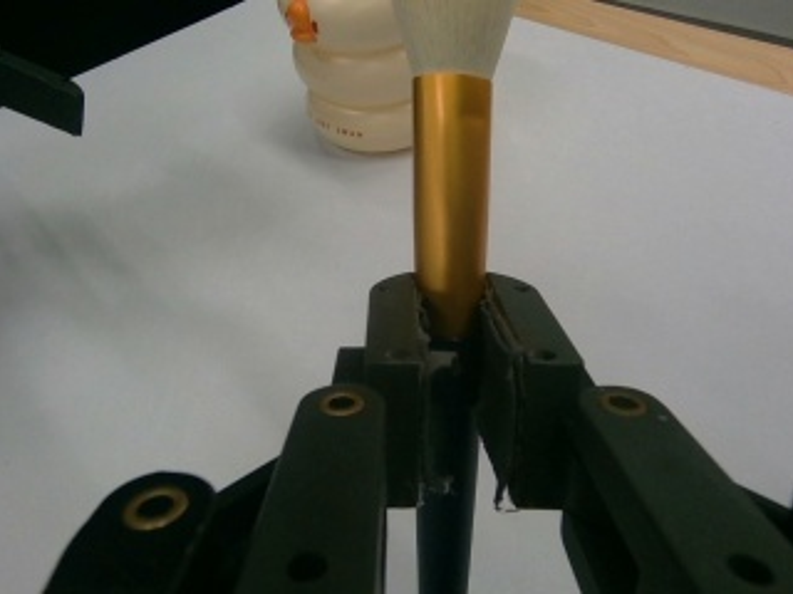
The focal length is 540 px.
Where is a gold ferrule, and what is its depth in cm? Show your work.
Position in the image: (449, 95)
Opposite edges: (453, 75), (453, 337)
Apparent size = 337 - 75 = 262 px
Actual size ≈ 4.4 cm
Depth = focal length × actual size / apparent size = 540 × 4.4 / 262 = 9.1 cm
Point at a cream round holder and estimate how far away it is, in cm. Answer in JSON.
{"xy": [348, 53], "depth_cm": 28.7}
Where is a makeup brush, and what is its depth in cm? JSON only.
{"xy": [454, 30], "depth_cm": 8.4}
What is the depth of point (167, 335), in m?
0.264
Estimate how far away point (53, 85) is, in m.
0.236
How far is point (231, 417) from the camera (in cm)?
23.0
